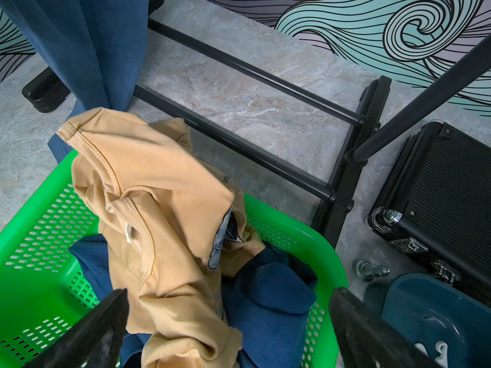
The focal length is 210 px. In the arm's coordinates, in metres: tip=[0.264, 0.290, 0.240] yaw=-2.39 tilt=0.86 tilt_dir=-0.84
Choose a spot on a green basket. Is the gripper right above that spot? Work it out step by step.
Green basket: at (4, 286)
Spot straight below the gripper: (223, 284)
Gap right in the picture ≈ -0.255 m
Gap up in the picture ≈ -0.004 m
Picture right, in the arm's axes = (cos(yaw), sin(yaw)) = (cos(-2.39), sin(-2.39)) = (-0.731, -0.683)
Picture up, in the arm's axes = (-sin(yaw), cos(yaw)) = (0.683, -0.731)
Move = gap right · picture right + gap up · picture up = -0.255 · (-0.731, -0.683) + (-0.004) · (0.683, -0.731) = (0.184, 0.177) m
Target = tip + move = (0.264, 0.290) + (0.184, 0.177) = (0.448, 0.467) m
Length of the move = √(0.184² + 0.177²) = 0.255 m
Lined up (within 0.02 m)? 0.255 ≥ 0.02, so no
